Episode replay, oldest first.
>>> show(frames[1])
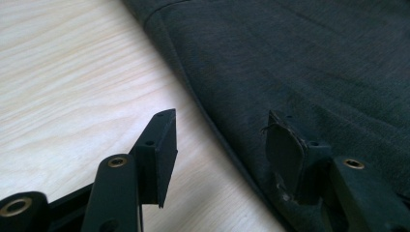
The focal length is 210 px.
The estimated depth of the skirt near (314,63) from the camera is 222mm.
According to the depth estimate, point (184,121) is 157mm from the camera.
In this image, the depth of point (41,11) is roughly 188mm.
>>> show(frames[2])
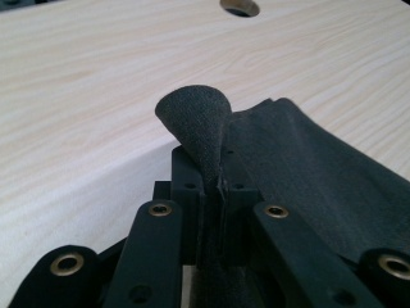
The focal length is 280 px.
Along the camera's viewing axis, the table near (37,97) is 207mm out.
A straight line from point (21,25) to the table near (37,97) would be 99mm long.
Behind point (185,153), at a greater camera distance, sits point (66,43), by 134mm.
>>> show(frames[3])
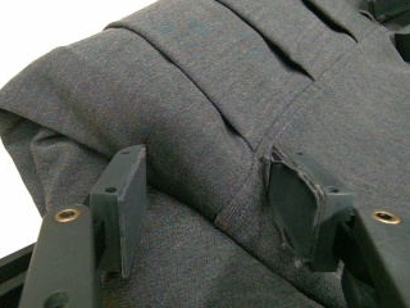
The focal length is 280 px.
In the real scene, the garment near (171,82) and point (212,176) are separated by 51mm, point to point.
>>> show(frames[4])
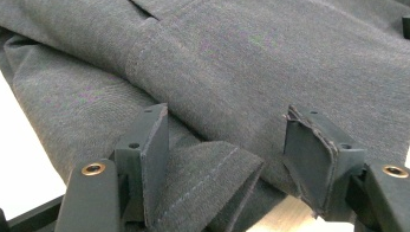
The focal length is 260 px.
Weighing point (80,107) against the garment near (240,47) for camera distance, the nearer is point (80,107).
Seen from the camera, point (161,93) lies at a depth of 119mm.
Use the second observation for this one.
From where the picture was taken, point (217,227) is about 91mm away.
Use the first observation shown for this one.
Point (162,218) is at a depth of 121mm.
